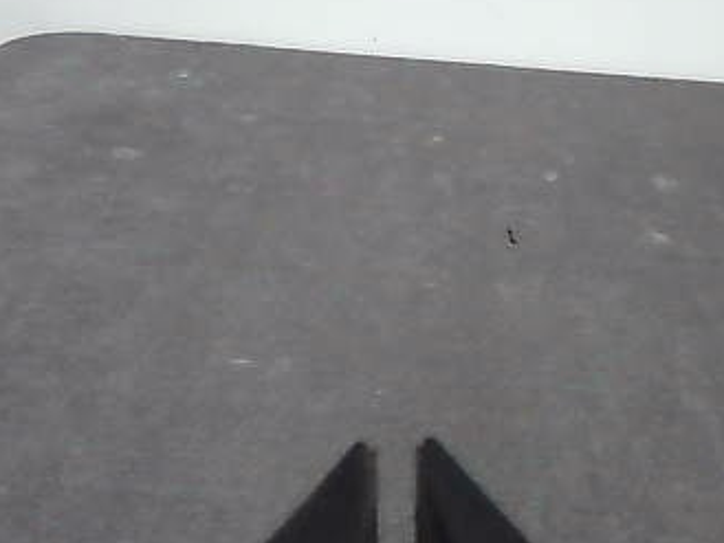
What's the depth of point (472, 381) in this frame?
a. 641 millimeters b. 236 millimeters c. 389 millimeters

c. 389 millimeters

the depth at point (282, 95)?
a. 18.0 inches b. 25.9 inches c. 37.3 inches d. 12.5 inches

b. 25.9 inches

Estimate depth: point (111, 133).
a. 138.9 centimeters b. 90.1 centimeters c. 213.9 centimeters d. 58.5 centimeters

d. 58.5 centimeters

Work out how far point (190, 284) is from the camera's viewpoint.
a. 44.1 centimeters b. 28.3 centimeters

a. 44.1 centimeters

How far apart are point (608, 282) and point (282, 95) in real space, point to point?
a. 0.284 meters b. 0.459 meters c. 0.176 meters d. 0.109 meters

a. 0.284 meters

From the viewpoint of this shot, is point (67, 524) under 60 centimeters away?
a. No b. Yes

b. Yes

